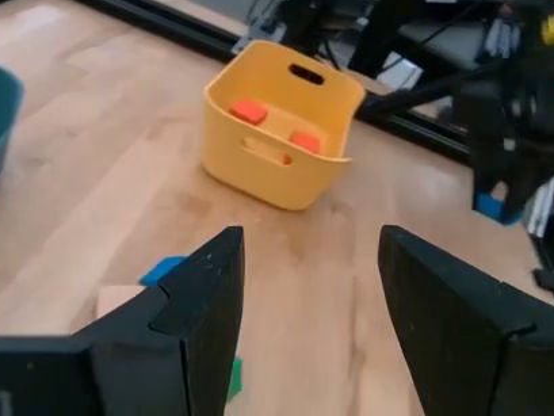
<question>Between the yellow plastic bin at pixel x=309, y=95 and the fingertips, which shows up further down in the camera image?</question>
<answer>the fingertips</answer>
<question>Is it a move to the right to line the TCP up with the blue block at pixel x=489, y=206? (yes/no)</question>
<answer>yes</answer>
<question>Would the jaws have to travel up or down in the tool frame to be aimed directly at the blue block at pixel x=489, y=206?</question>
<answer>down</answer>
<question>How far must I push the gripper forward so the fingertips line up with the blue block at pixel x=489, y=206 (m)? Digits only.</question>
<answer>0.309</answer>
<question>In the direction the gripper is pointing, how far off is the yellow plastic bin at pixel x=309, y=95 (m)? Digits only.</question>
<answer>0.445</answer>
